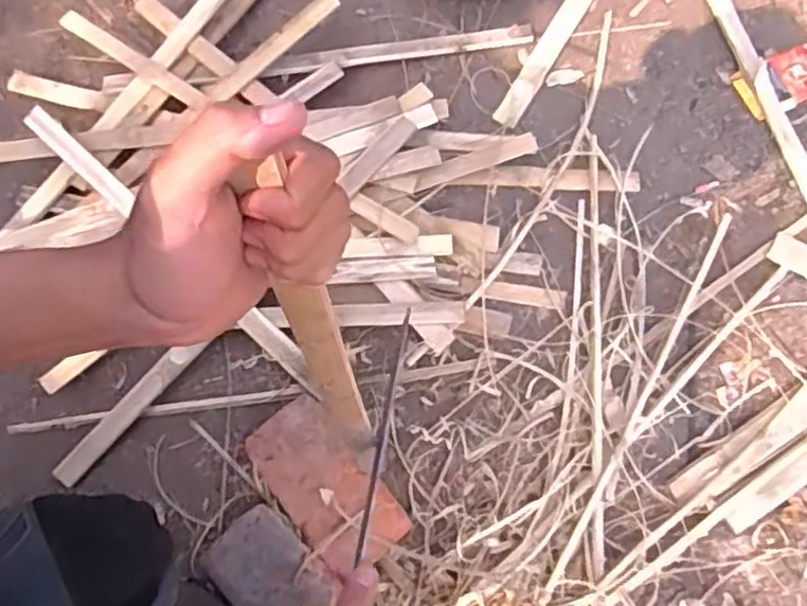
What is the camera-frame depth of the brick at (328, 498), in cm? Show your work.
Edges: (270, 418), (382, 559)
Physical span across the view: about 18.0 cm
Span in the image = sqrt((382 - 270)^2 + (559 - 418)^2) = 180 px
Focal length: about 730 px
Depth = focal length * physical span / span in the image = 730 * 18.0 / 180 = 73.0 cm
